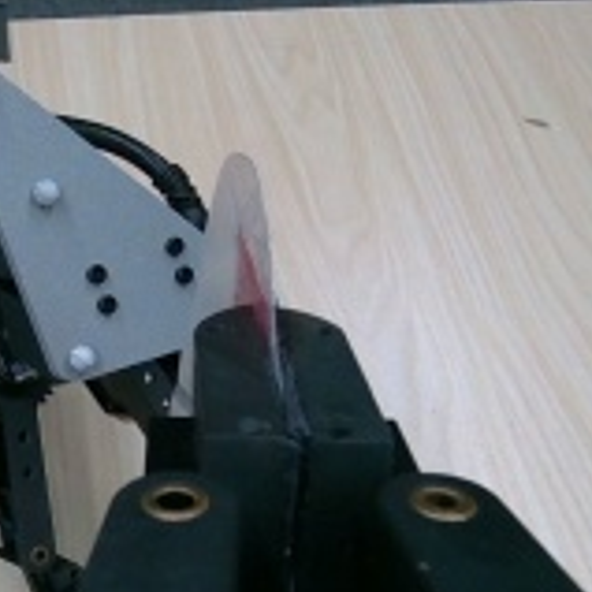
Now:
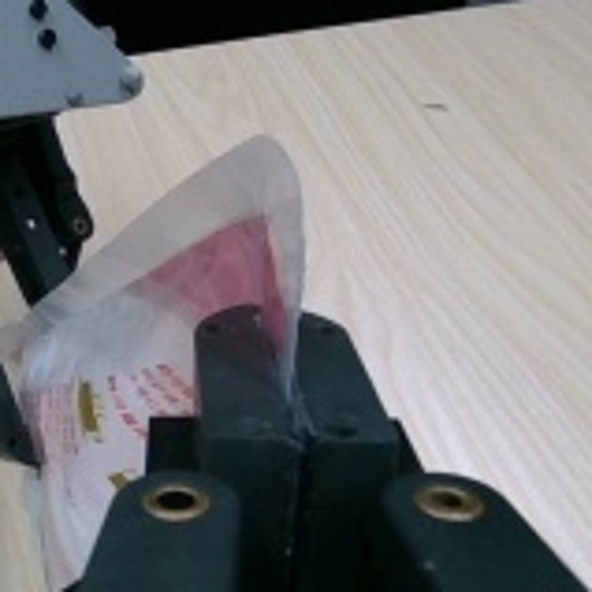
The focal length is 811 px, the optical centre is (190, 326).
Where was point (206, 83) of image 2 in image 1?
[293, 59]
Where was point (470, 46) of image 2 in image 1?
[585, 49]
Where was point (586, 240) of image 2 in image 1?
out of view
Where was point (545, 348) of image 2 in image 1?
out of view
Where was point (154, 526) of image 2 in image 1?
on the gripper
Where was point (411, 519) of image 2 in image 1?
on the gripper
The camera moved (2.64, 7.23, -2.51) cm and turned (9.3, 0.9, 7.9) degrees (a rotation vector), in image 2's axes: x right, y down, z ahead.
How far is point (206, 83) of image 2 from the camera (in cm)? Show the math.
Match in image 1: (293, 59)
Lens distortion: small
With the camera's turn undone = (293, 59) rotated by (-9.3, -0.9, -7.9) degrees = (249, 188)
Shift in y = 188 - 83 = 105 px
Pixels from centre = 188 - 326 = -138 px
Depth = (focal length × move down - pixels from centre × move ahead) / shift = (811 × 7.23 - (-138) × (-2.51)) / 105 = (5863.53 - 346.38) / 105 = 5517.15 / 105 = 52.5 cm
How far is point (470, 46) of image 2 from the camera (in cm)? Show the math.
Match in image 1: (585, 49)
Lens distortion: small
With the camera's turn undone = (585, 49) rotated by (-9.3, -0.9, -7.9) degrees = (521, 143)
Shift in y = 143 - 46 = 97 px
Pixels from centre = 143 - 326 = -183 px
Depth = (focal length × move down - pixels from centre × move ahead) / shift = (811 × 7.23 - (-183) × (-2.51)) / 97 = (5863.53 - 459.33) / 97 = 5404.2 / 97 = 55.7 cm
